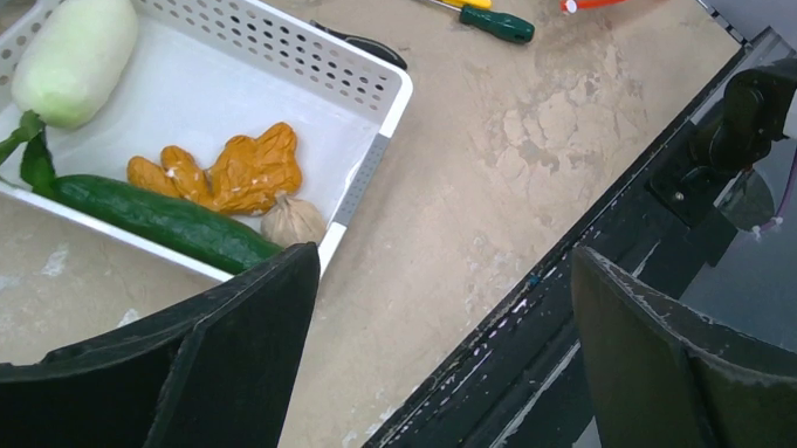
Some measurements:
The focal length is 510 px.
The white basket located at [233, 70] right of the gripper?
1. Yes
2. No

2

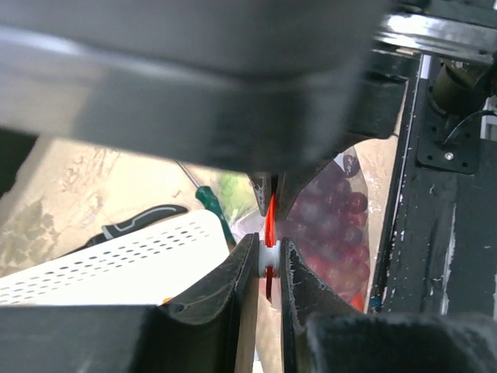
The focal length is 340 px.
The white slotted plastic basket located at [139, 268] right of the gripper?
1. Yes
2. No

2

